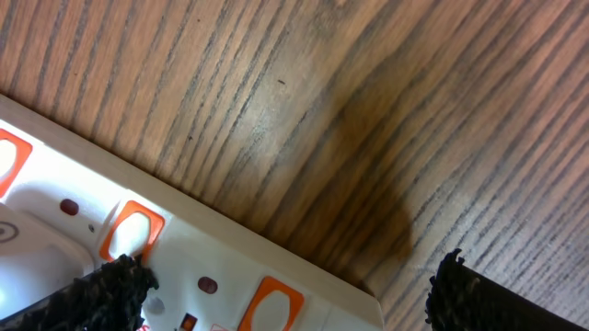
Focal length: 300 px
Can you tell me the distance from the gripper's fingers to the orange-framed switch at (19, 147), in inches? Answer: About 4.2 inches.
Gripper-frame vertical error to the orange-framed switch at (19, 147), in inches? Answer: Up 1.3 inches.
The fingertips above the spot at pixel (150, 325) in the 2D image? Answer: Yes.
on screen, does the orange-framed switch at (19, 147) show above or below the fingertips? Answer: Above.
